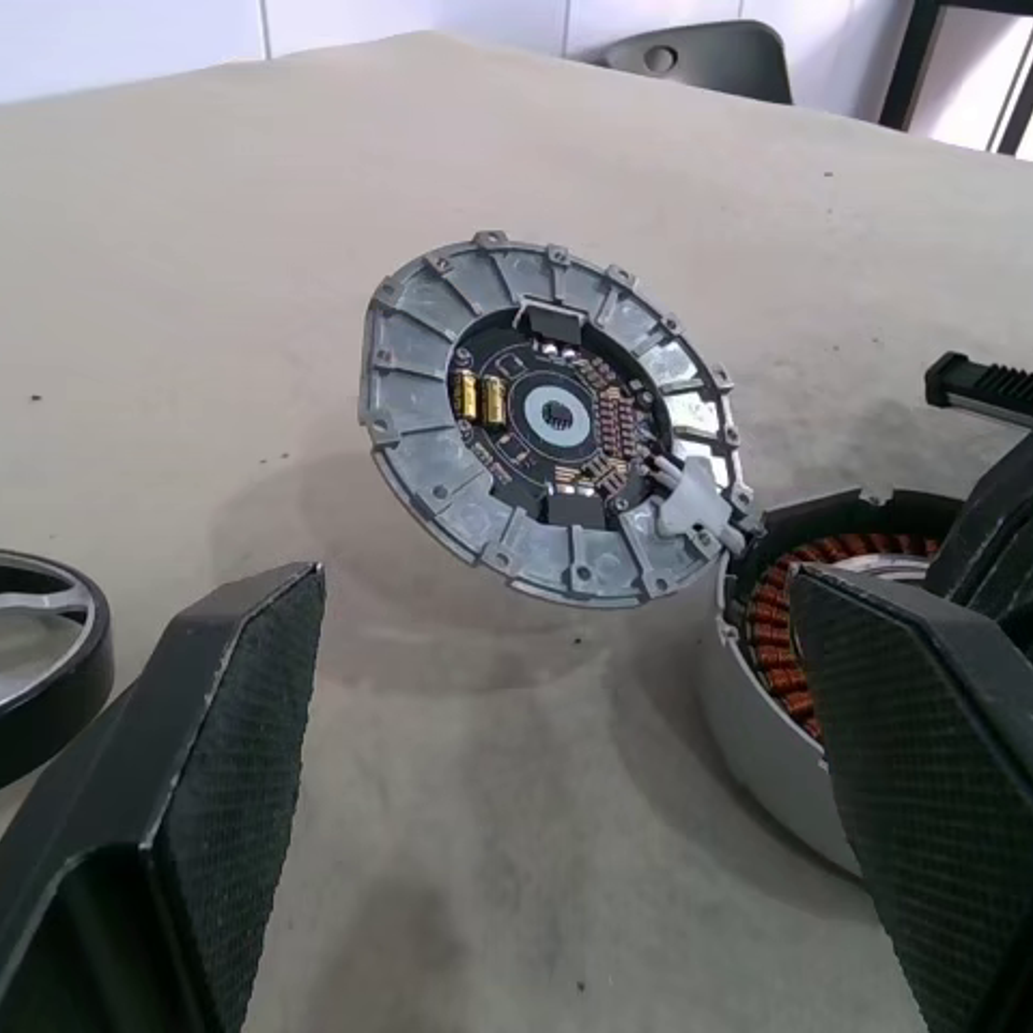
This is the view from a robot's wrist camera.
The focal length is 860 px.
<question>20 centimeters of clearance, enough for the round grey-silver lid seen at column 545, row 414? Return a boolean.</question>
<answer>true</answer>
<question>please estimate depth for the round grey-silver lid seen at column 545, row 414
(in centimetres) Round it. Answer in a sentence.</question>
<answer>Measured from the camera, the round grey-silver lid seen at column 545, row 414 is 18 centimeters away.</answer>
